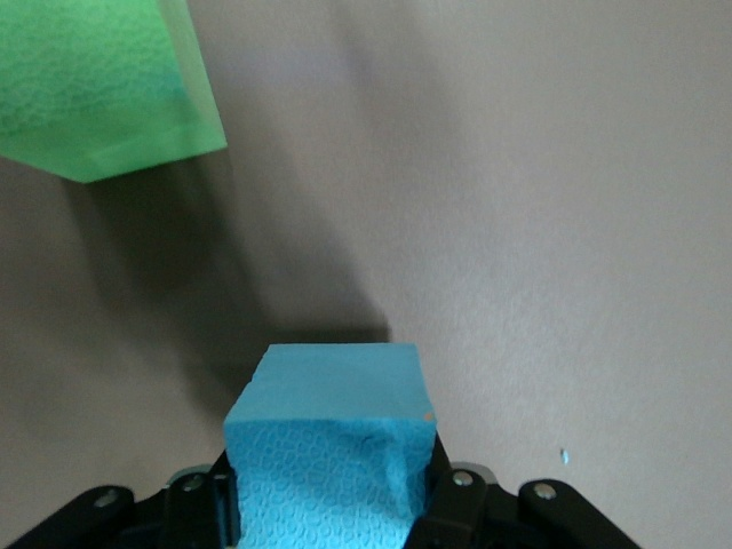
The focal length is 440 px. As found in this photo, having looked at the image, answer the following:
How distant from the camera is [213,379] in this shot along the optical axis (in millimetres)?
194

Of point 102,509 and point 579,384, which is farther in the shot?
point 579,384

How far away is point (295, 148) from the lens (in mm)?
188

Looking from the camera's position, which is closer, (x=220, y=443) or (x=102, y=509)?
(x=102, y=509)

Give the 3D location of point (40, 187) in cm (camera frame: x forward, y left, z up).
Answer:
(18.3, 13.7, 3.7)

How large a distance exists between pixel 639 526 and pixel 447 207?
0.180 metres

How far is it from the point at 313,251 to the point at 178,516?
116 millimetres

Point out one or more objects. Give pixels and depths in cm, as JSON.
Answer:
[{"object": "blue cube", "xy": [332, 442], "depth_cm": 11.7}, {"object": "green cube", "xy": [98, 86], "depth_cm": 12.3}]

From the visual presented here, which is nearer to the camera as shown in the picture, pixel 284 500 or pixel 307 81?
pixel 284 500

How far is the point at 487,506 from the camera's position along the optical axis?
0.105 m

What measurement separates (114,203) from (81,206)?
14 mm

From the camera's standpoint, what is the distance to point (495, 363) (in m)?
0.201

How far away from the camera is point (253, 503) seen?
0.118 m

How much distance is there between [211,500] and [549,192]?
0.571 ft

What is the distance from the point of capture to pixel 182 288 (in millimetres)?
190

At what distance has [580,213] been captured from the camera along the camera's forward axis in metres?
0.197

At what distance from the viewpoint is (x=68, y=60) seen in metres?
0.122

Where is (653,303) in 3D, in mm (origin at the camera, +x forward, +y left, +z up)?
(203, -132, -13)
